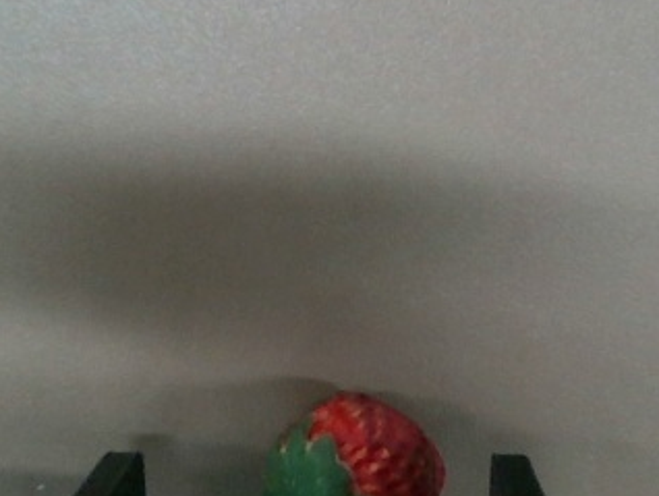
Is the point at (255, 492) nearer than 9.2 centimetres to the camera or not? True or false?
False
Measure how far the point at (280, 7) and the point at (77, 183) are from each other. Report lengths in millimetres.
approx 50 millimetres
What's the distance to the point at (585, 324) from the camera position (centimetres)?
Estimated at 17.5 centimetres.
